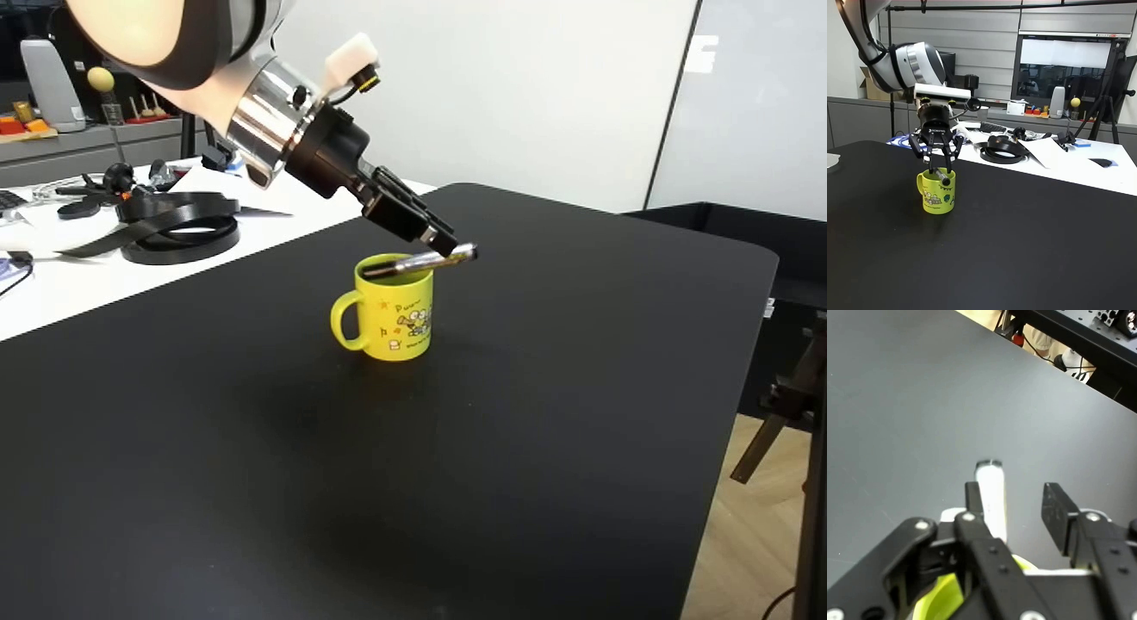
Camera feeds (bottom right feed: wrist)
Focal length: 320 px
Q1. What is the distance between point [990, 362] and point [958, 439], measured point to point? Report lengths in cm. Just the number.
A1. 14.5

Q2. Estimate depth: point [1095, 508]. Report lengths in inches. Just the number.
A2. 13.0

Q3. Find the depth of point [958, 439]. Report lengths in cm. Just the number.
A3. 35.4

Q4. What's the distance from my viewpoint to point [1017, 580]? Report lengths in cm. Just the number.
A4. 8.3

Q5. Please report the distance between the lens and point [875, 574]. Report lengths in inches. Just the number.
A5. 3.5

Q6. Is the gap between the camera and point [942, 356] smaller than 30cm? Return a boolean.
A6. false

